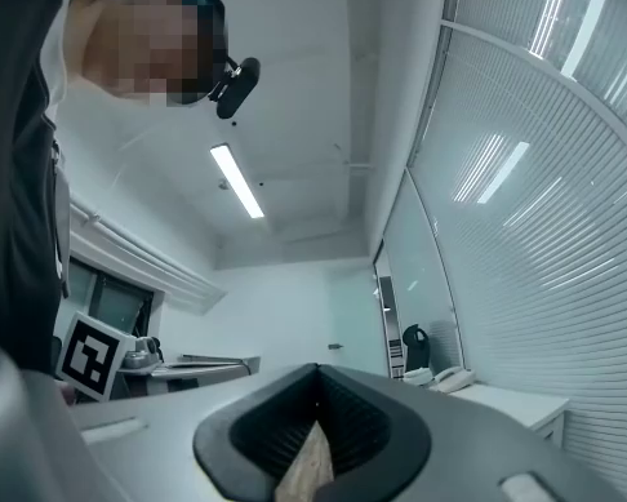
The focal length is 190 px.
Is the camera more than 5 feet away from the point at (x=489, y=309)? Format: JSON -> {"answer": false}
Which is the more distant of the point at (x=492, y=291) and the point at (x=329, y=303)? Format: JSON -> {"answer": "point at (x=329, y=303)"}
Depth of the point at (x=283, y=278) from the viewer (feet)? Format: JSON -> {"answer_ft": 11.0}
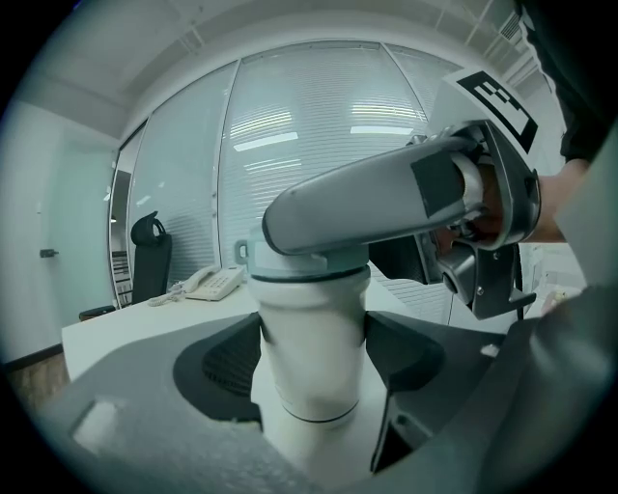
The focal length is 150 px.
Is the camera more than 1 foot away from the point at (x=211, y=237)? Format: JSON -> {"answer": true}
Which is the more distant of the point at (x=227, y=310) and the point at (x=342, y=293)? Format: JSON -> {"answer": "point at (x=227, y=310)"}
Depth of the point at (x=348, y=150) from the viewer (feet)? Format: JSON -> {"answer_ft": 1.8}
